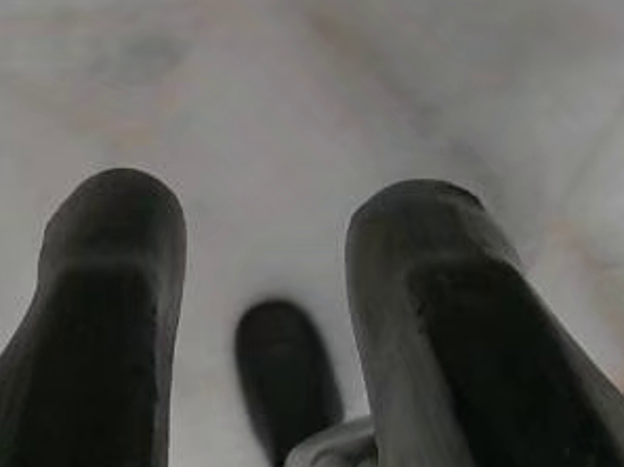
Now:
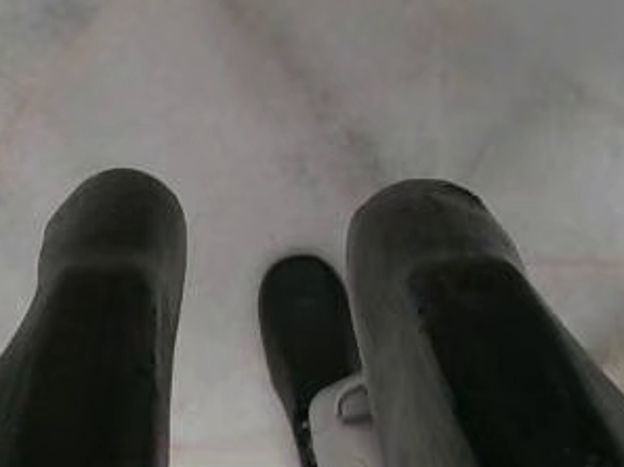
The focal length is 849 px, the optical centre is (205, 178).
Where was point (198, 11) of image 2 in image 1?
[290, 37]
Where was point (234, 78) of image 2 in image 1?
[333, 102]
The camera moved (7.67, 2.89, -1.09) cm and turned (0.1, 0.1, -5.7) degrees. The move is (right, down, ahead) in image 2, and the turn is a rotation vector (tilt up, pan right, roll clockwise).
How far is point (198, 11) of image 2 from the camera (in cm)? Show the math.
In image 1: (290, 37)
Lens distortion: small
Corrected for the turn = (290, 37) rotated by (-0.1, -0.1, 5.7) degrees = (302, 48)
Shift in x = 302 − 198 = 104 px
Pixels from centre = 302 − 205 = 97 px
Depth = (focal length × move right − pixels from centre × move ahead) / shift = (849 × 7.67 − 97 × (-1.09)) / 104 = (6511.83 − (-105.73)) / 104 = 6617.56 / 104 = 63.6 cm
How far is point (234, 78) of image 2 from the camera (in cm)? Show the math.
In image 1: (333, 102)
Lens distortion: small
Corrected for the turn = (333, 102) rotated by (-0.1, -0.1, 5.7) degrees = (338, 117)
Shift in x = 338 − 234 = 104 px
Pixels from centre = 338 − 205 = 133 px
Depth = (focal length × move right − pixels from centre × move ahead) / shift = (849 × 7.67 − 133 × (-1.09)) / 104 = (6511.83 − (-144.97)) / 104 = 6656.8 / 104 = 64.0 cm
